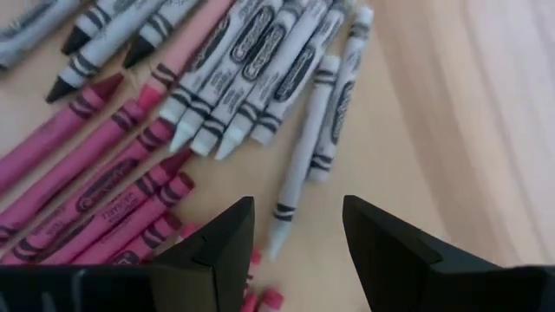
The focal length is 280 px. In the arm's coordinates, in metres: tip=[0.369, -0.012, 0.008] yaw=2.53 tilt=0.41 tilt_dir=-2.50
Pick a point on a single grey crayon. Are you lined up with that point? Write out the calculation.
Single grey crayon: pixel (298, 177)
Where the gripper would land: (293, 199)
Gap right in the picture ≈ 0.003 m
Gap up in the picture ≈ 0.010 m
Picture right, in the arm's axes = (cos(yaw), sin(yaw)) = (cos(2.53), sin(2.53)) = (-0.819, 0.574)
Picture up, in the arm's axes = (-sin(yaw), cos(yaw)) = (-0.574, -0.819)
Move = gap right * picture right + gap up * picture up = 0.003 * (-0.819, 0.574) + 0.010 * (-0.574, -0.819) = (-0.008, -0.006) m
Goal = tip + move = (0.369, -0.012) + (-0.008, -0.006) = (0.361, -0.018) m
Length of the move = sqrt((-0.008)^2 + (-0.006)^2) = 0.010 m
Lined up (within 0.02 m)? 0.010 < 0.02, so yes
